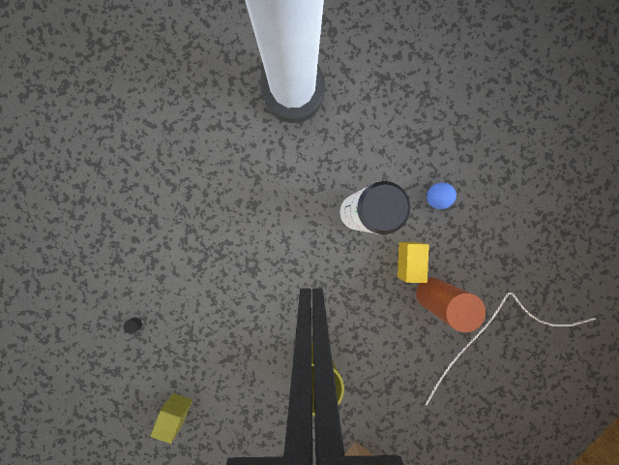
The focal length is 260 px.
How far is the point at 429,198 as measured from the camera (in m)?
0.366

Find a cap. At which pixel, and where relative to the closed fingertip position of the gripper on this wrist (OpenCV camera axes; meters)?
(132, 325), offset (-0.258, 0.100, 0.233)

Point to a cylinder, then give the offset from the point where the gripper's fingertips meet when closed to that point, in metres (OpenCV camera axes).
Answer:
[452,304], offset (0.170, 0.050, 0.166)

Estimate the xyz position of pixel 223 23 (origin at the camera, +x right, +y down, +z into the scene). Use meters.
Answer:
(-0.123, -0.299, 0.371)

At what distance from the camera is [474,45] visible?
0.380 metres

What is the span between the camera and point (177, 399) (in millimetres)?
384

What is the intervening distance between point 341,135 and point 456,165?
6.96 inches

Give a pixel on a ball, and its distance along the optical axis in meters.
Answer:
[441,196], 0.353 meters

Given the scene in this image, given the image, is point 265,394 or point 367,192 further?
point 265,394

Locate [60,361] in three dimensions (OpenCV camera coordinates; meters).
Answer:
(-0.374, 0.194, 0.388)

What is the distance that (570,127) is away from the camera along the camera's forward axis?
0.388 metres

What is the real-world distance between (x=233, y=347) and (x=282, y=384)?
9.5 cm

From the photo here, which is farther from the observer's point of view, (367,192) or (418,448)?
(418,448)

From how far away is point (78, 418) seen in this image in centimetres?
39.3

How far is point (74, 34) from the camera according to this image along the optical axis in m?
0.367

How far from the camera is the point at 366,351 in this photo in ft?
1.304

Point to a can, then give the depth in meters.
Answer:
[376,208], 0.253 meters

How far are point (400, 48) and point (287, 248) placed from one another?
335mm

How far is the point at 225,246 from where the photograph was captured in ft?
1.265

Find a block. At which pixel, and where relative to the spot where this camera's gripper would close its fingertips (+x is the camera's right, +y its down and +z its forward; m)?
(413,262), offset (0.143, 0.005, 0.214)

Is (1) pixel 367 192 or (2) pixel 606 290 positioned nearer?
(1) pixel 367 192

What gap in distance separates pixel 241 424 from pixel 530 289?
49.2 cm
